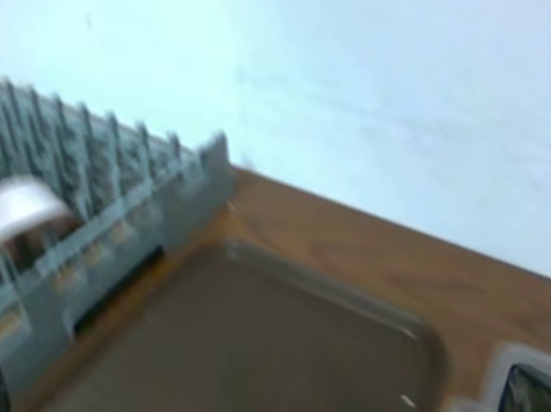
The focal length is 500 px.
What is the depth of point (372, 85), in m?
0.58
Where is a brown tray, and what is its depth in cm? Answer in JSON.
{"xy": [260, 394], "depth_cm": 45.1}
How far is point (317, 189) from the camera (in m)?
0.69
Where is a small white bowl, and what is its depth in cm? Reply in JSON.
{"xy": [16, 207], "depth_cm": 46.5}
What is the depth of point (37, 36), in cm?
84.5
